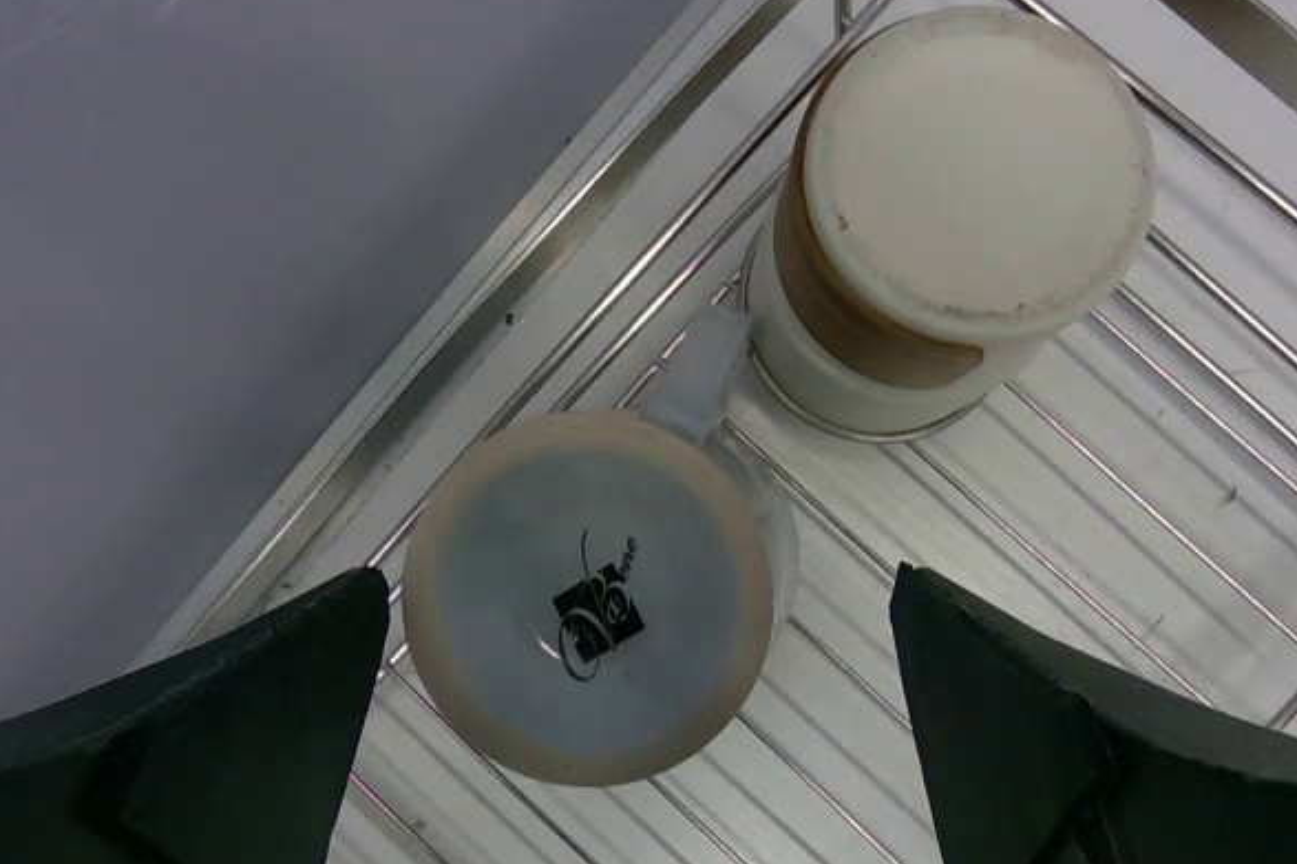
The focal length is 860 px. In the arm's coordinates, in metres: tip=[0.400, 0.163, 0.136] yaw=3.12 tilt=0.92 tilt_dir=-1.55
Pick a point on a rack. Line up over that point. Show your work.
Rack: pixel (1267, 454)
Spot straight below the gripper: (634, 628)
Offset right in the image ~ 0.180 m
Offset up in the image ~ 0.043 m
Image right, in the arm's axes = (cos(yaw), sin(yaw)) = (cos(3.12), sin(3.12)) = (-1.000, 0.022)
Image up, in the arm's axes = (-sin(yaw), cos(yaw)) = (-0.022, -1.000)
Move = offset right * image right + offset up * image up = 0.180 * (-1.000, 0.022) + 0.043 * (-0.022, -1.000) = (-0.181, -0.039) m
New position = tip + move = (0.400, 0.163) + (-0.181, -0.039) = (0.219, 0.124) m
Length of the move = sqrt((-0.181)**2 + (-0.039)**2) = 0.185 m
Lined up before moving (within 0.02 m)? 0.185 >= 0.02, so no
